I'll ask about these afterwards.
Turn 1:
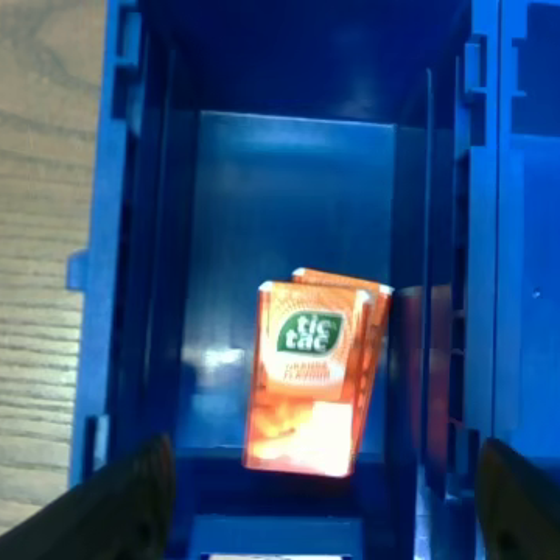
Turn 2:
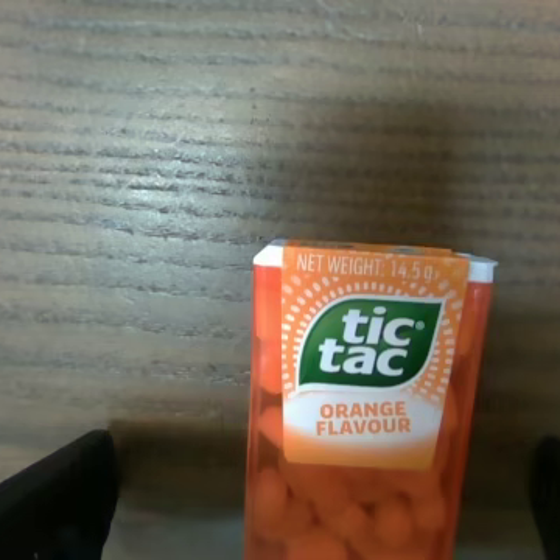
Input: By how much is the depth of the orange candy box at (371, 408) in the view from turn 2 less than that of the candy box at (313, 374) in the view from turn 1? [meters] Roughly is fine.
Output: 0.08 m
